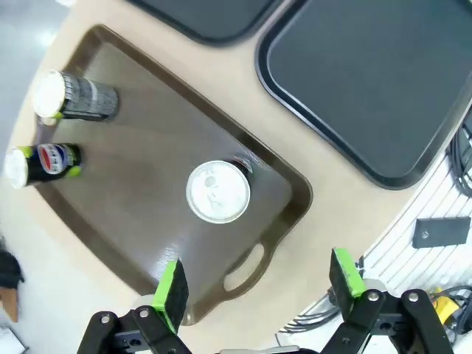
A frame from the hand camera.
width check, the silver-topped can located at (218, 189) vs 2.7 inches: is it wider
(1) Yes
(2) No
2
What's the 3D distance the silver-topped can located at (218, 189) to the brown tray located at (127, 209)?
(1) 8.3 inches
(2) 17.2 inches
1
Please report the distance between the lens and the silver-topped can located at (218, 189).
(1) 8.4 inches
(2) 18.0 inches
1
